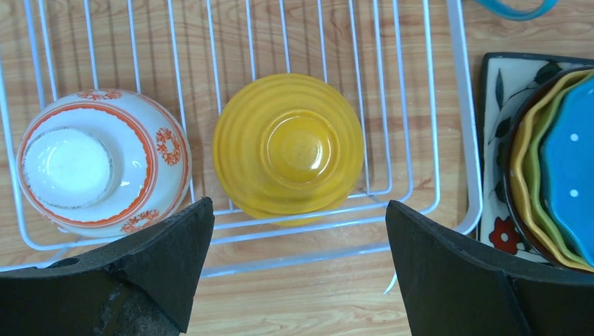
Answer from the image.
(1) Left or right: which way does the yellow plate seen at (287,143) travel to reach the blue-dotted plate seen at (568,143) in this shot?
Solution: Right.
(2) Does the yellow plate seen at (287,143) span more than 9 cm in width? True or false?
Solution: True.
